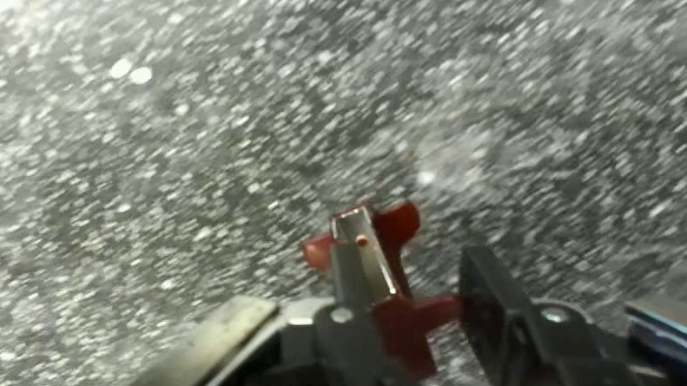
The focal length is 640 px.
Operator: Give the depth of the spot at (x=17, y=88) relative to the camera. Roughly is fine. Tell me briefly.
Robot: It's about 9 in away.
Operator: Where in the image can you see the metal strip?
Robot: (x=378, y=261)
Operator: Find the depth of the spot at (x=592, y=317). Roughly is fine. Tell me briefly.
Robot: About 11 in.
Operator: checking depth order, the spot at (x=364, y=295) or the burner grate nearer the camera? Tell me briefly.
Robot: I can't tell, because I don't see any burner grate.
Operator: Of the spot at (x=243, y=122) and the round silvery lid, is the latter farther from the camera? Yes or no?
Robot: No round silvery lid in view, so I can't say.
